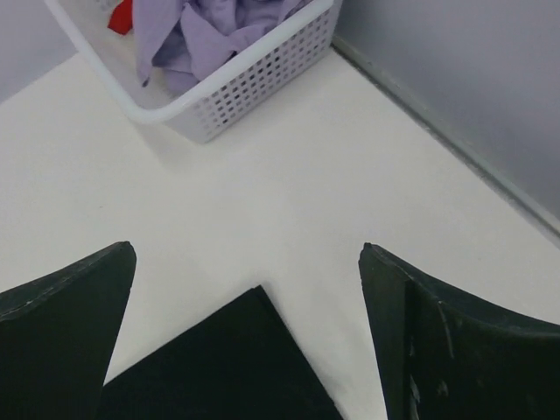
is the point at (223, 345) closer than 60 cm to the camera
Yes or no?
Yes.

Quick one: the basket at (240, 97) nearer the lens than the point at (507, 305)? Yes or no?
No.

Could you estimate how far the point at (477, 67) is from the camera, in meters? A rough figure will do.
~0.34 m.

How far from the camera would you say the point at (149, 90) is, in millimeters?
~385 mm.

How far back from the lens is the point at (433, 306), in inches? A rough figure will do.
~3 in.

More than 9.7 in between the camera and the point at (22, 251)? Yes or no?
Yes.

